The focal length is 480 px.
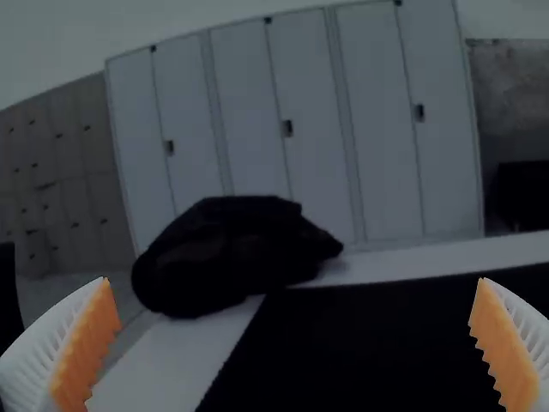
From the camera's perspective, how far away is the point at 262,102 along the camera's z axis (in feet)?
11.420

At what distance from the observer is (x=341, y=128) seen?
343.5cm

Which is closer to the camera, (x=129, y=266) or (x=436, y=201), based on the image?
(x=436, y=201)

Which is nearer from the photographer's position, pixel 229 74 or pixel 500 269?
pixel 500 269

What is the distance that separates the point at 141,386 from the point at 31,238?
4.415 metres

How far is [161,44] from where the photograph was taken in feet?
11.429

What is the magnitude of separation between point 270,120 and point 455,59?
1476mm

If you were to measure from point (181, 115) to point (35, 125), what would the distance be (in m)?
1.691

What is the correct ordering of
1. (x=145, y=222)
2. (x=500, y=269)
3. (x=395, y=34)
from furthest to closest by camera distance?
(x=145, y=222)
(x=395, y=34)
(x=500, y=269)

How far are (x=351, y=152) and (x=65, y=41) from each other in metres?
2.985

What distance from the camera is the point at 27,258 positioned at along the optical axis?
14.035 feet

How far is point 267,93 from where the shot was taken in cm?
345.7

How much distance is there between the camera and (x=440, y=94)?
323.9 centimetres

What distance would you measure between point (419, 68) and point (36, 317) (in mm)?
3534

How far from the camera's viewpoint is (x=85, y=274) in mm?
4163

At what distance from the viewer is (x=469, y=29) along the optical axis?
3519 millimetres

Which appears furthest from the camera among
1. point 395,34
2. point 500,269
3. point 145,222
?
point 145,222

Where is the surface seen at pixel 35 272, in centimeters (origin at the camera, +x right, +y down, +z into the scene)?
(-283.5, 62.3, 429.9)

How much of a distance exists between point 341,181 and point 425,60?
1.121 metres

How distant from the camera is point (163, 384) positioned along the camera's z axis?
2.071ft

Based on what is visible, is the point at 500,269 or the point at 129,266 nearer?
the point at 500,269

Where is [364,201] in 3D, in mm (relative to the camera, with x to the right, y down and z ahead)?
(487, -99, 3548)

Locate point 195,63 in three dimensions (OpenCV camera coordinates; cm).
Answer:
(-82.1, -118.5, 348.6)
